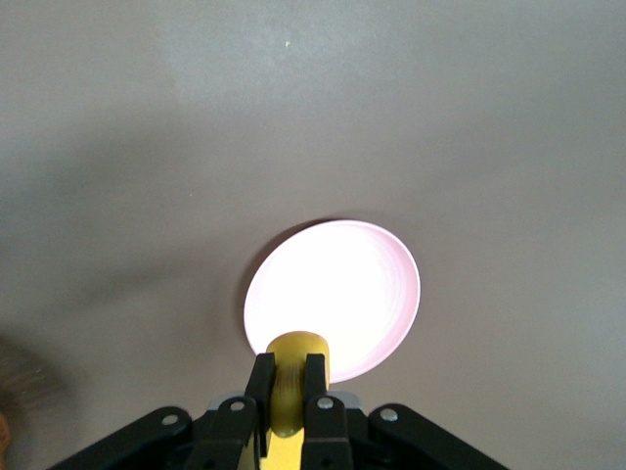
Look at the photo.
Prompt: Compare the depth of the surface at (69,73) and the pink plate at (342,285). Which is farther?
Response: The pink plate at (342,285)

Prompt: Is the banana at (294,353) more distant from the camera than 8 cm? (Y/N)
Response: Y

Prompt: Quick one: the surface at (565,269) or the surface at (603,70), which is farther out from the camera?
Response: The surface at (565,269)

